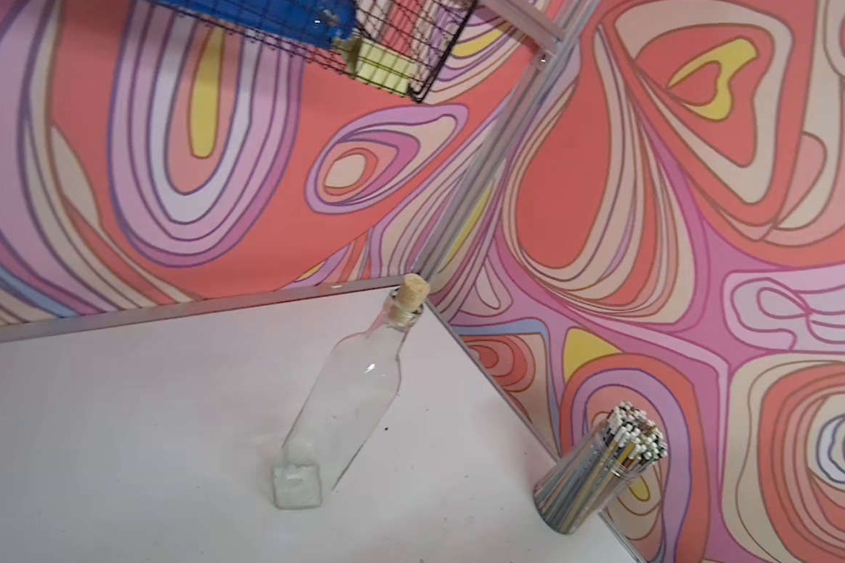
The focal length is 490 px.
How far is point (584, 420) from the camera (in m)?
0.842
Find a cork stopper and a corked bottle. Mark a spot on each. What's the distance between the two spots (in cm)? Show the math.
Cork stopper: at (412, 291), depth ≈ 37.0 cm
Corked bottle: at (359, 379), depth ≈ 40.5 cm
Offset in the image plane ≈ 8.2 cm
Depth offset = 40.5 − 37.0 = 3.5 cm
Total distance = √(offset in the image plane² + depth offset²) = √(8.2² + 3.5²) = 8.9 cm
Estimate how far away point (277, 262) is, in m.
0.688
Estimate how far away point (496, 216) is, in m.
0.869
